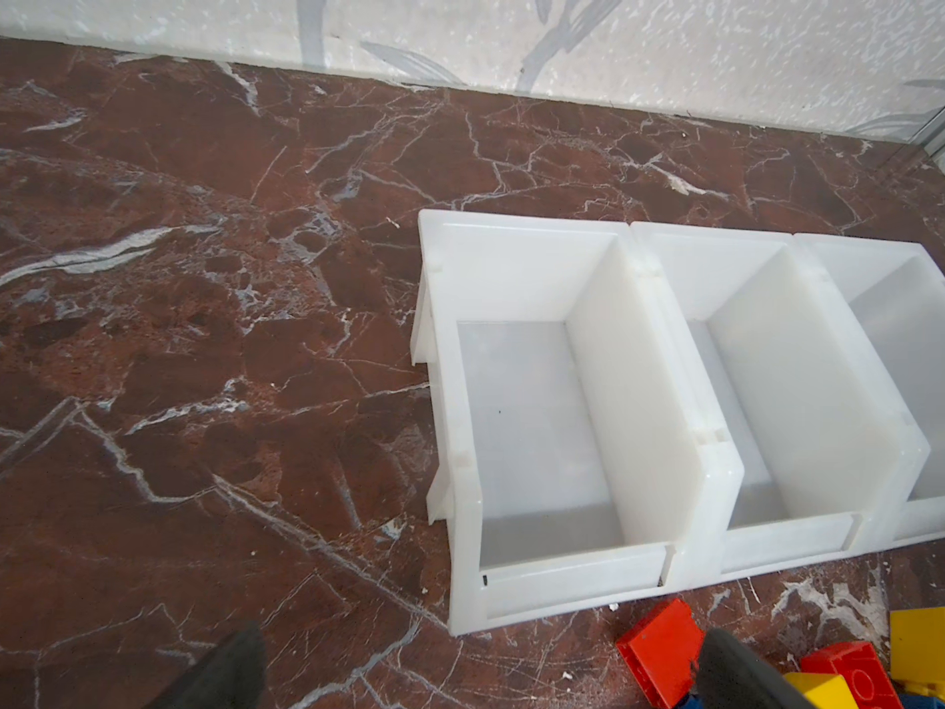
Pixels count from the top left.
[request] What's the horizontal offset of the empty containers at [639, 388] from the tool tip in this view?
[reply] 87 mm right.
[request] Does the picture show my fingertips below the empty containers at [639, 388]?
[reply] Yes.
